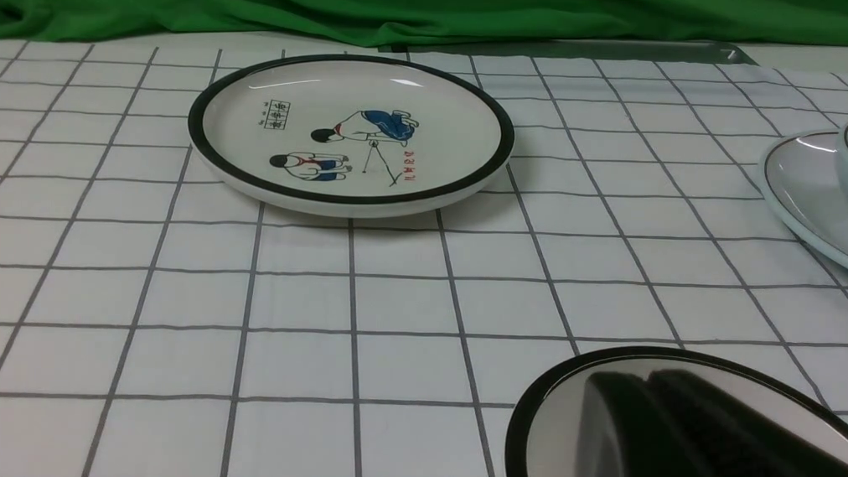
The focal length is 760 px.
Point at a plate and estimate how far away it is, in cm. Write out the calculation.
Location: (343, 136)
Edge pixels: (189, 128), (512, 143)
Size in the image = √((512 − 189)² + (143 − 128)²) = 323 px
Actual size ≈ 18.3 cm
Distance = focal length × actual size / size in the image = 760 × 18.3 / 323 = 43.1 cm
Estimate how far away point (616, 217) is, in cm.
41.3
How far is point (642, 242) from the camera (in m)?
0.40
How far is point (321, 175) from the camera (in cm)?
42.3
